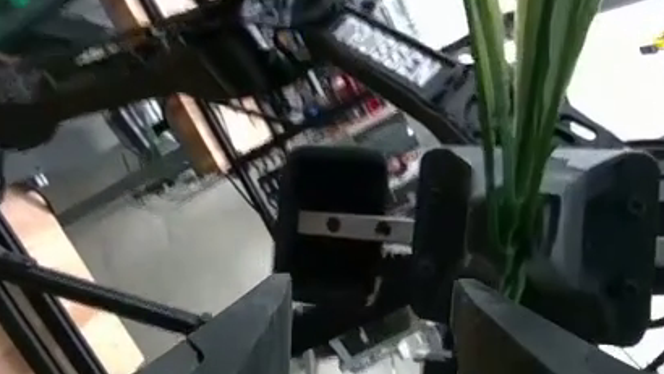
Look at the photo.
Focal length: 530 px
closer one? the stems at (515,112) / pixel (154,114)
The stems at (515,112).
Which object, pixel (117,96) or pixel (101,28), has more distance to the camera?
Pixel (101,28).
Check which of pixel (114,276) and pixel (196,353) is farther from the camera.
Pixel (114,276).
